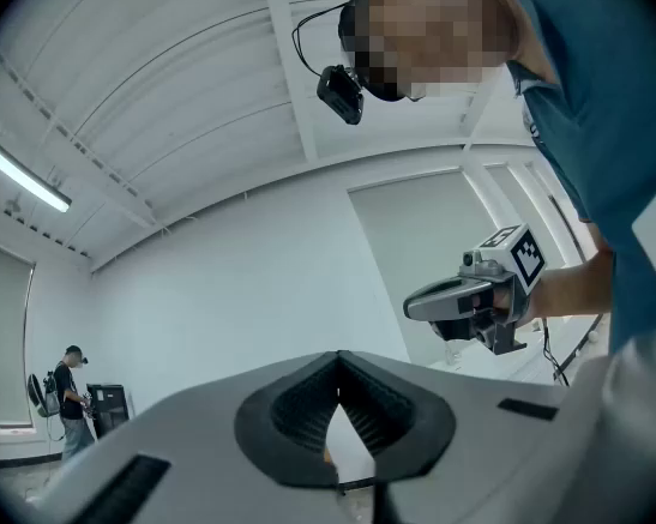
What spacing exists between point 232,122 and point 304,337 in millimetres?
1736

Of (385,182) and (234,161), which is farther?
(385,182)

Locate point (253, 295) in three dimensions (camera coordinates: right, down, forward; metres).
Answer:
(-0.584, 0.265, 1.358)

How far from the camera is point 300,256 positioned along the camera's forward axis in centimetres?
142.3

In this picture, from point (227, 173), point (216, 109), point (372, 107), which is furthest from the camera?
point (227, 173)

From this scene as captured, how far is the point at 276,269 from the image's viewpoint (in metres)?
1.409

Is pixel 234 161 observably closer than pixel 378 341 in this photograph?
No

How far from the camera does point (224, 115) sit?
3.453ft

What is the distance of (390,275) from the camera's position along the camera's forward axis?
4.753ft

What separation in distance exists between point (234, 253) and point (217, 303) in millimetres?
455

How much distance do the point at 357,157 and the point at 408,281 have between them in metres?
1.244

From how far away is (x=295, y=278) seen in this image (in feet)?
4.485

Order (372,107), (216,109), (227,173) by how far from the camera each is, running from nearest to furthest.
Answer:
(216,109) → (372,107) → (227,173)

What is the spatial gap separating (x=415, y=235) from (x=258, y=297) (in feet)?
4.783

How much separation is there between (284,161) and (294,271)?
1.045 metres

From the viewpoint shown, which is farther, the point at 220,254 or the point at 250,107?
the point at 220,254

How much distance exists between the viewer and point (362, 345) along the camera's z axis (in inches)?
45.48

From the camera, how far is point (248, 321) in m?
1.297

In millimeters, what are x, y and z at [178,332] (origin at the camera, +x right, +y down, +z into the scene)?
(-1363, 647, 1320)

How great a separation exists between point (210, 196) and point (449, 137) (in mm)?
2606

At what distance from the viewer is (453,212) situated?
161.2 centimetres

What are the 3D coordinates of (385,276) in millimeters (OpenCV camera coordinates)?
(474, 120, 1447)

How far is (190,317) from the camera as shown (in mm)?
1355
